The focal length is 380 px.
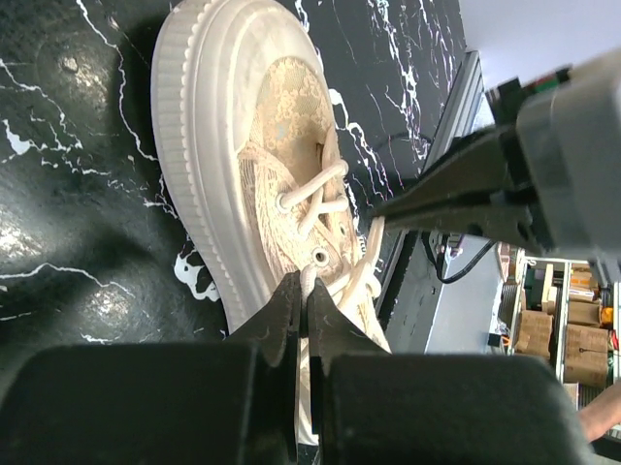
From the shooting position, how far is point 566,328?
3.320 meters

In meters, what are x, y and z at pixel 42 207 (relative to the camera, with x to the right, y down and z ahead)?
(-0.098, -0.010, 0.136)

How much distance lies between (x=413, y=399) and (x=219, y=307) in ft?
0.615

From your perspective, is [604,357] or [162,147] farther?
[604,357]

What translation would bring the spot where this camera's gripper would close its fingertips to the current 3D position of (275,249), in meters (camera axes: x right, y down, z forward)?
(-0.014, -0.014, 0.012)

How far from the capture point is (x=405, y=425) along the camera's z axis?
3.1 cm

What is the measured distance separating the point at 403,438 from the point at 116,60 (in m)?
0.178

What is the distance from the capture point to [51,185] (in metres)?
0.139

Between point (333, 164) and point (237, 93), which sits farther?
point (333, 164)

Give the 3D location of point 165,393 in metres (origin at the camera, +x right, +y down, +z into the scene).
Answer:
(-0.012, 0.013, 0.032)

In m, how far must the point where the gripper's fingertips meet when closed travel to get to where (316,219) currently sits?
0.040

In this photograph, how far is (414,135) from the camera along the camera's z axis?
432mm

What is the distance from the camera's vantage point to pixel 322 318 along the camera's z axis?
0.326 ft

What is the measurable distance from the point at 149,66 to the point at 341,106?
0.542 ft

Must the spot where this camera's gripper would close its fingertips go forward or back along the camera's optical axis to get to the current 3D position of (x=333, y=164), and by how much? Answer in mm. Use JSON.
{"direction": "forward", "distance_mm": 40}

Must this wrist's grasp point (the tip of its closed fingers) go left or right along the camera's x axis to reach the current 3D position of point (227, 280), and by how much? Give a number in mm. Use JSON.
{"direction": "left", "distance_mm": 36}

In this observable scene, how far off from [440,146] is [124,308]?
17.99 inches

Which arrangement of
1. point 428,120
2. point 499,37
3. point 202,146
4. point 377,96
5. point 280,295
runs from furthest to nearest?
1. point 499,37
2. point 428,120
3. point 377,96
4. point 202,146
5. point 280,295

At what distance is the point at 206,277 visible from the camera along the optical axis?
199 millimetres

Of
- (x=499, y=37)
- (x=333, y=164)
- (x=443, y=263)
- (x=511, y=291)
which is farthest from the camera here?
(x=511, y=291)

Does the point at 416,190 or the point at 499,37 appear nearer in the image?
the point at 416,190

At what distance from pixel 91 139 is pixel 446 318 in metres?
0.524

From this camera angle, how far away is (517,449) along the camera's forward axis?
30mm

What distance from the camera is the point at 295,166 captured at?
195 mm

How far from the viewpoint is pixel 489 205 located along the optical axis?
0.160 metres

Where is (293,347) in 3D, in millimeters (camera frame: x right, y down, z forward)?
(-4, 24, 82)

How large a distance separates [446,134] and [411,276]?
8.84 inches
